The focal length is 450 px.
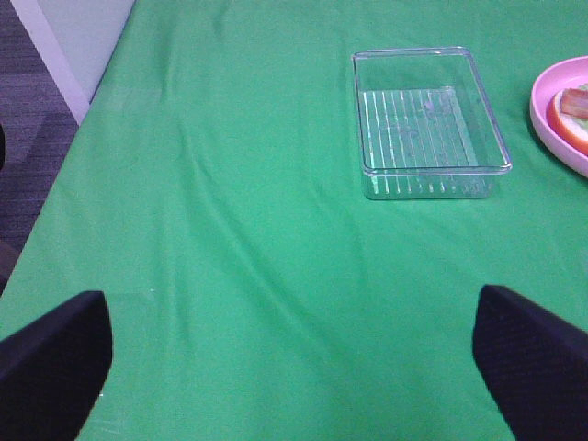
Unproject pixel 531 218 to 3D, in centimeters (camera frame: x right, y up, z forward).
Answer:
(22.5, -1.7, 43.0)

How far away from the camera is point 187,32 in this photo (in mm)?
663

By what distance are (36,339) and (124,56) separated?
2.013ft

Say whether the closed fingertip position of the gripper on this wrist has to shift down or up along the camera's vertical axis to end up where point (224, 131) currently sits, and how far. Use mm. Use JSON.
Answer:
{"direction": "up", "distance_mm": 111}

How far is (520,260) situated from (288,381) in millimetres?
227

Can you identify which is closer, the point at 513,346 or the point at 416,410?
the point at 513,346

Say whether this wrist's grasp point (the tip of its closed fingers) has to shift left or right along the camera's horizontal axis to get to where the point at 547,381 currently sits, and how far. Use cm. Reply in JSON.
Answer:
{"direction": "right", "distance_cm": 5.1}

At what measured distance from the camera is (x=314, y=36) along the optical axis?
2.109ft

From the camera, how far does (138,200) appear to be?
0.465 meters

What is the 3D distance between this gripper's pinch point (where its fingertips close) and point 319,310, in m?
0.267

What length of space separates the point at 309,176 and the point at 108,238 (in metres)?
0.206

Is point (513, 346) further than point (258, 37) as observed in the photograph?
No

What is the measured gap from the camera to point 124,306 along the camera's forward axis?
39.1 cm

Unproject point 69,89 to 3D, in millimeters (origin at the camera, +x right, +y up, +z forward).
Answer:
(-276, 137, 566)

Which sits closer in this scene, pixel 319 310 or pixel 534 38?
pixel 319 310

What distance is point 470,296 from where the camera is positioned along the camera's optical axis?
38.3cm

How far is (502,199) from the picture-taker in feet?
1.462

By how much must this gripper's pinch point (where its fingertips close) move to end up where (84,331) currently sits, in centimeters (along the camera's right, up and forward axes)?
(-4.8, 0.2, -1.5)

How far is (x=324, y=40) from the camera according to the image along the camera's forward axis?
2.083 feet

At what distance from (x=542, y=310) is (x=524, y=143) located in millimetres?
441

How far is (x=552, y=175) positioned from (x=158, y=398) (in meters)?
0.419

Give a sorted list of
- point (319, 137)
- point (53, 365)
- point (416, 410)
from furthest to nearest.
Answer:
1. point (319, 137)
2. point (416, 410)
3. point (53, 365)

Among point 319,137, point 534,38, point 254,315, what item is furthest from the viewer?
point 534,38

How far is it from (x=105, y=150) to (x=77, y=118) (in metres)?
0.118

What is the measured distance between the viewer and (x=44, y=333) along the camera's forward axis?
9.3cm

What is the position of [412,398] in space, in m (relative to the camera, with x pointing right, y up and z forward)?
(0.088, -0.145, 0.335)

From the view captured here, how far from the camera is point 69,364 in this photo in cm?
10.0
